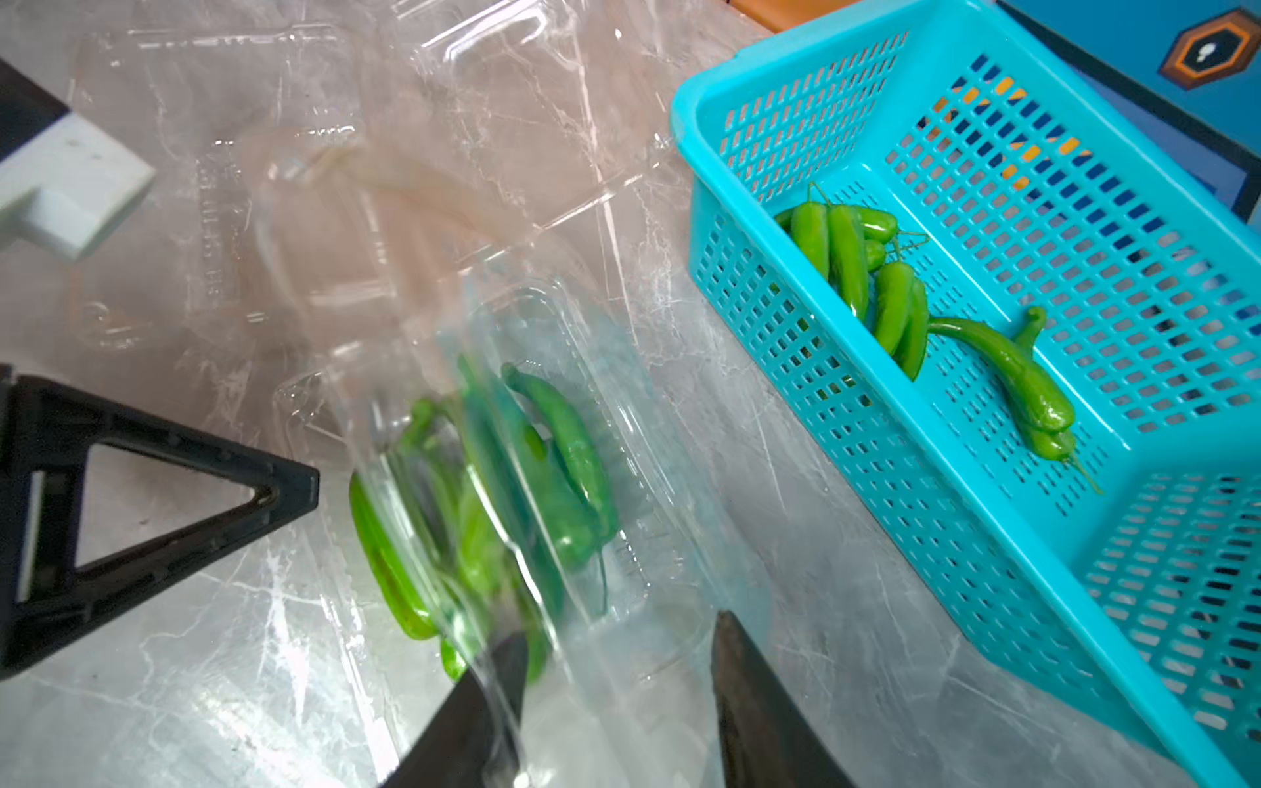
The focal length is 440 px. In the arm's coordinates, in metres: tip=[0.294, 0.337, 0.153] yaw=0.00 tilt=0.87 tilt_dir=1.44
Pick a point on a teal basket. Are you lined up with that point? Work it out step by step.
Teal basket: pixel (913, 105)
Spot straight below the gripper: (578, 607)
Error right in the picture ≈ 0.228 m
Error up in the picture ≈ 0.311 m
Picture right, in the arm's axes = (cos(yaw), sin(yaw)) = (cos(0.00), sin(0.00)) = (1.000, 0.000)
Picture up, in the arm's axes = (-sin(yaw), cos(yaw)) = (0.000, 1.000)
Move = error right × picture right + error up × picture up = 0.228 × (1.000, 0.000) + 0.311 × (0.000, 1.000) = (0.228, 0.311) m
Goal = tip + move = (0.294, 0.337) + (0.228, 0.311) = (0.522, 0.648) m
Length of the move = √(0.228² + 0.311²) = 0.386 m
Lined up (within 0.02 m)? 0.386 ≥ 0.02, so no
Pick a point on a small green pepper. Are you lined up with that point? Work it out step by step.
Small green pepper: pixel (847, 250)
Spot straight below the gripper: (578, 607)
Error right in the picture ≈ 0.160 m
Error up in the picture ≈ 0.193 m
Picture right, in the arm's axes = (cos(yaw), sin(yaw)) = (cos(0.00), sin(0.00)) = (1.000, 0.000)
Picture up, in the arm's axes = (-sin(yaw), cos(yaw)) = (0.000, 1.000)
Move = error right × picture right + error up × picture up = 0.160 × (1.000, 0.000) + 0.193 × (0.000, 1.000) = (0.160, 0.193) m
Goal = tip + move = (0.294, 0.337) + (0.160, 0.193) = (0.454, 0.530) m
Length of the move = √(0.160² + 0.193²) = 0.251 m
Lined up (within 0.02 m)? 0.251 ≥ 0.02, so no
